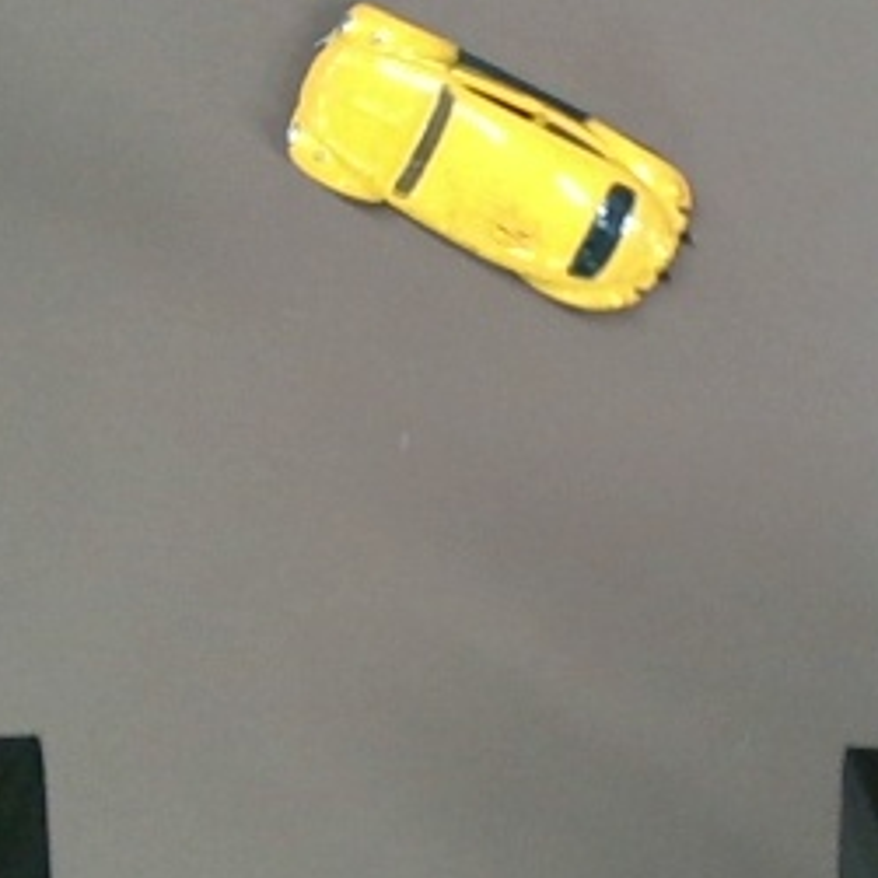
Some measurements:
* **the yellow beetle car at (407, 120) maximum length:** 10.2 centimeters.
* **width across the yellow beetle car at (407, 120):** 4.4 centimeters.
* **viewer distance to the yellow beetle car at (407, 120):** 33.1 centimeters.
